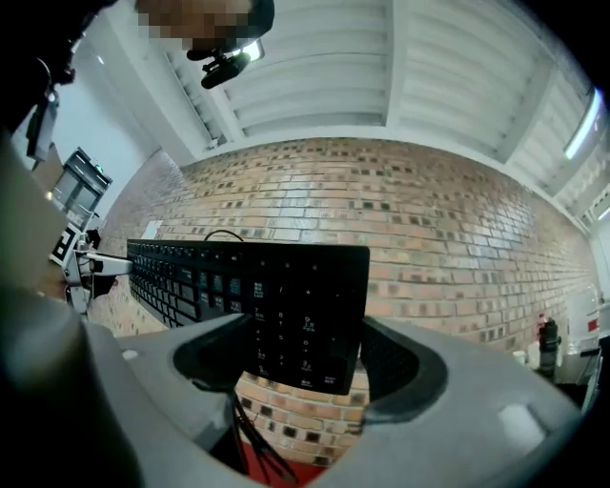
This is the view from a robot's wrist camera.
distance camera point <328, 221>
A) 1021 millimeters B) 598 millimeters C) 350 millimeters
B
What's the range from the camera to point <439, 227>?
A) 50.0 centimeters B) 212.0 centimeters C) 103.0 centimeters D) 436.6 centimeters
A
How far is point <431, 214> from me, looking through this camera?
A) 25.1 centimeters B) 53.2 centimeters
B
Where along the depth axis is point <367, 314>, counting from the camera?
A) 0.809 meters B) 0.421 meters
B
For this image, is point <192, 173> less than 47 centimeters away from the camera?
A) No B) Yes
A
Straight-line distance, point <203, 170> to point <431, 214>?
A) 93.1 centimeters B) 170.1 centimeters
B
